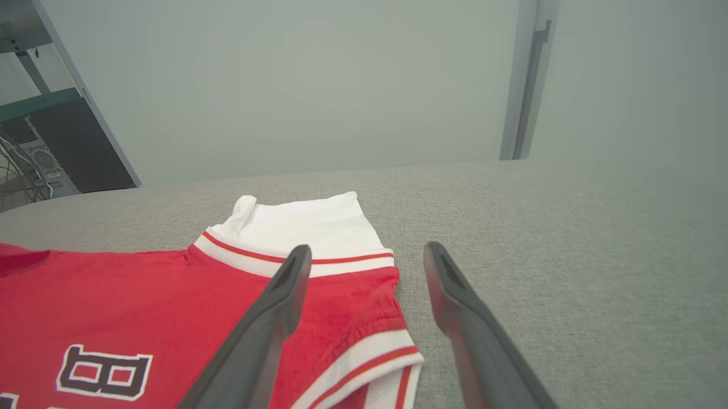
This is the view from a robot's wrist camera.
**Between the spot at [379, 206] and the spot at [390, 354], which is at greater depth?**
spot at [379, 206]

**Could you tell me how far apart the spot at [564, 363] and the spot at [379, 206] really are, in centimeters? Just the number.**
18.1

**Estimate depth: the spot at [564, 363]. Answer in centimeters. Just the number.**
13.2

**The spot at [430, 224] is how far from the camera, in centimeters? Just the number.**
23.4

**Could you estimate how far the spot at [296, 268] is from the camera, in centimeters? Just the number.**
9.2

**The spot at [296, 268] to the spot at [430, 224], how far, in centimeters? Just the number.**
16.3

